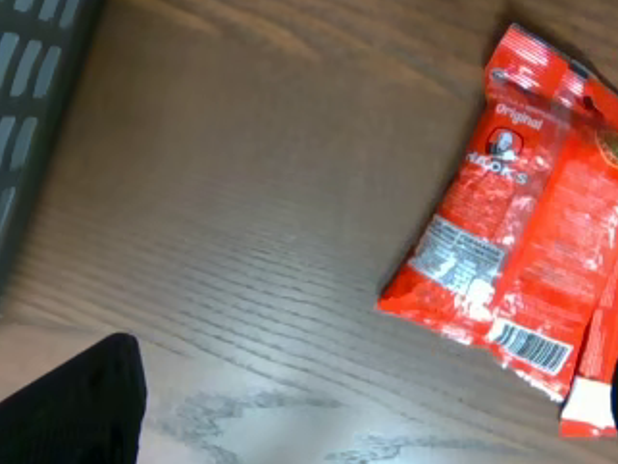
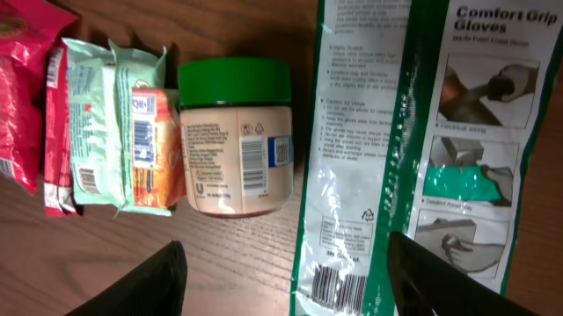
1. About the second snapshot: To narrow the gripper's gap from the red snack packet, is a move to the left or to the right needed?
left
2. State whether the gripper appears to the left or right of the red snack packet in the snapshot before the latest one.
left
